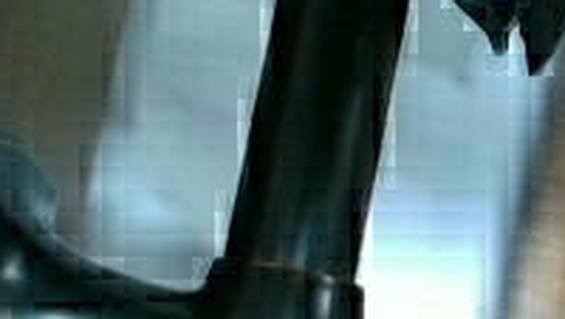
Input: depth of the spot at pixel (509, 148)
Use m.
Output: 0.206 metres
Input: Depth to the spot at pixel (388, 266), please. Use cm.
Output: 20.2 centimetres
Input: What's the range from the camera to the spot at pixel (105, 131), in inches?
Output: 8.3 inches
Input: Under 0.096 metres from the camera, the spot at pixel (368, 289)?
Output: no
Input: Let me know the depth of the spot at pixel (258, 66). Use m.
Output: 0.212 metres
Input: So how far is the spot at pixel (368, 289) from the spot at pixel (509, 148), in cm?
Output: 4.8 centimetres
